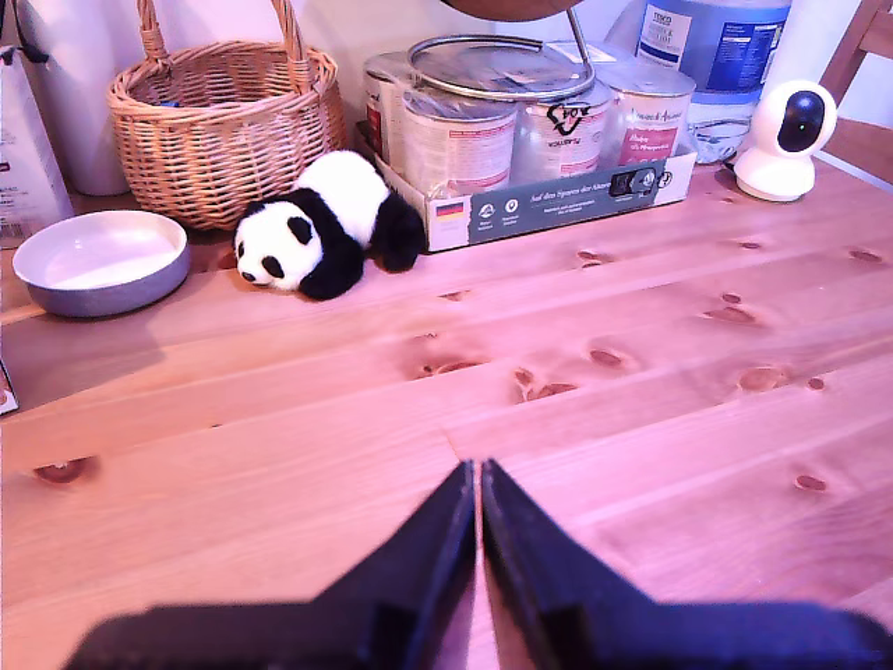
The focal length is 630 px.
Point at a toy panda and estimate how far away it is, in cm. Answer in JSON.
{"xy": [304, 240], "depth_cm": 50.4}
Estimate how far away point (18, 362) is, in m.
0.435
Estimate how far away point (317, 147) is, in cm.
57.6
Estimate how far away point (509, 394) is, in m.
0.435
